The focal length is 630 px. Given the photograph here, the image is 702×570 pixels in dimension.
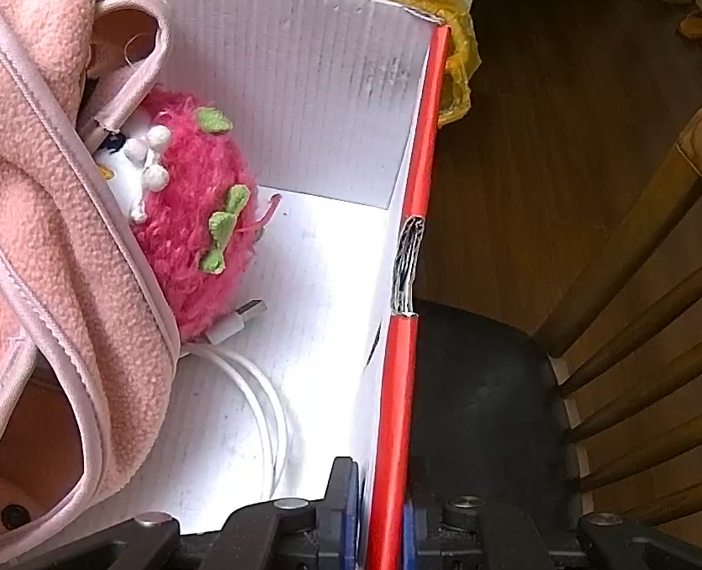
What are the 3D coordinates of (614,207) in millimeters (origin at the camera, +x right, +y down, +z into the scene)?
(620, -190, 1378)

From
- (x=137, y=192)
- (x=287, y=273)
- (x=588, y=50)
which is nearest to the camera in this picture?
(x=137, y=192)

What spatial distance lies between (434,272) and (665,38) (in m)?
1.448

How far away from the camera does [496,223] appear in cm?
129.3

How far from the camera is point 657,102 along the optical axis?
1657mm

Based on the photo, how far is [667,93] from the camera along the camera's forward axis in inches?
66.67

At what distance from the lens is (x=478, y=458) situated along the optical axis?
0.585 m

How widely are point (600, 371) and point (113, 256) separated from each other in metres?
0.511

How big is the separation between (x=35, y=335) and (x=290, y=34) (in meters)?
0.130

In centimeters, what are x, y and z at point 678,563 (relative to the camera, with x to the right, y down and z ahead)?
(4.3, 3.6, 6.8)

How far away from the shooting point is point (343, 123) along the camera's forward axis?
239 millimetres

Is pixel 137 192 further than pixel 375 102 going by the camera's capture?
No

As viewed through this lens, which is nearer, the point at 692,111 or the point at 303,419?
the point at 303,419

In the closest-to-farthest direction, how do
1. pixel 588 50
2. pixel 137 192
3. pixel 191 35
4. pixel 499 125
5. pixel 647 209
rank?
pixel 137 192
pixel 191 35
pixel 647 209
pixel 499 125
pixel 588 50

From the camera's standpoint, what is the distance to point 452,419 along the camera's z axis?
605 mm

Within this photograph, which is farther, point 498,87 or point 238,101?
point 498,87

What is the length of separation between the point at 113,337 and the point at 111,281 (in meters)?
0.016

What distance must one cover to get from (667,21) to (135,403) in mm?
2409

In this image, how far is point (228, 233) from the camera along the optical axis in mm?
190

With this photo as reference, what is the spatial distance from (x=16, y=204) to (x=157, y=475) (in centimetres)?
11.0

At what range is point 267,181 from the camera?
0.898 ft

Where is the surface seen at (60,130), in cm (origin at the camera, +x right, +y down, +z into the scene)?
(-7.7, -4.1, 15.0)

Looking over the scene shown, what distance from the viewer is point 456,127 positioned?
1442 millimetres
